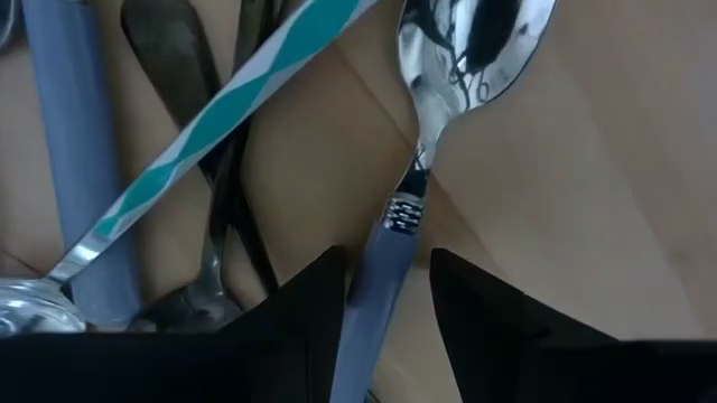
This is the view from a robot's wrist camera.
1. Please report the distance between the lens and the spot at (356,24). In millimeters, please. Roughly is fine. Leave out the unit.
85
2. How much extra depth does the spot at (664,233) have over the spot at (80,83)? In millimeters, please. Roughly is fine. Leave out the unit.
32
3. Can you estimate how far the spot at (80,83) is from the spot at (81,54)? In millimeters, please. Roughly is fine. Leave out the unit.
6
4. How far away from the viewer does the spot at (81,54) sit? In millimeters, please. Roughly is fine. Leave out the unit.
77
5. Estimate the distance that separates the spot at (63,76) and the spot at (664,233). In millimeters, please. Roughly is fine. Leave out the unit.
164
